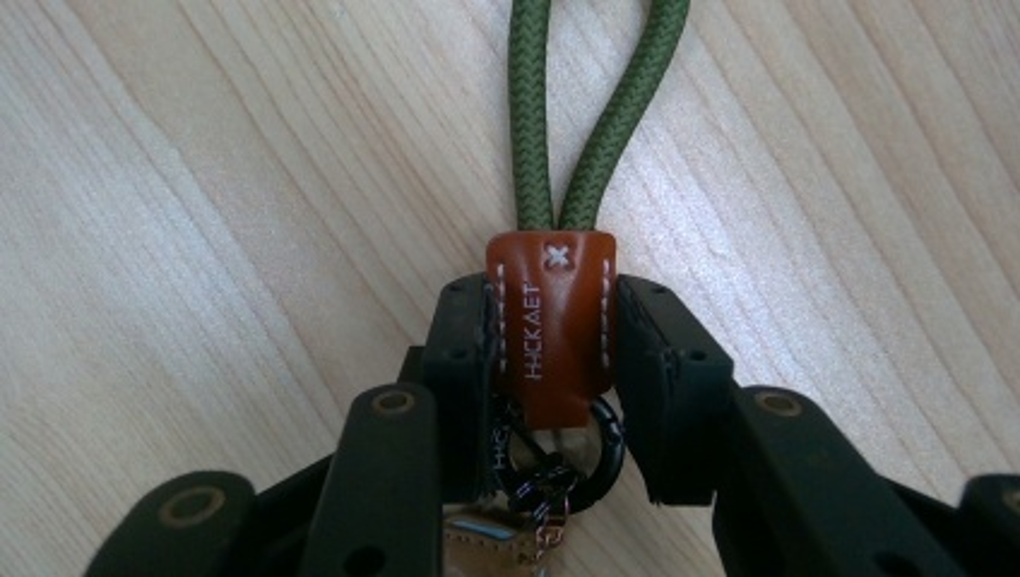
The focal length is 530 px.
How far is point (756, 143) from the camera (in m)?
0.107
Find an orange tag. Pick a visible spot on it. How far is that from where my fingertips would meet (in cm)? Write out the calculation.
Where the fingertips would meet: at (550, 318), depth ≈ 11.2 cm
Orange tag: at (549, 268), depth ≈ 8.5 cm
Ahead = object depth − fingertip depth = 8.5 − 11.2 = -2.7 cm
Right of the fingertips ≈ -0.2 cm
Down from the fingertips ≈ -1.0 cm
Straight-line distance = √(ahead² + right² + down²) = √((-2.7)² + (-0.2)² + (-1.0)²) = 2.9 cm
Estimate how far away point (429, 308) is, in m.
0.111
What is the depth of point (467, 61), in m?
0.107
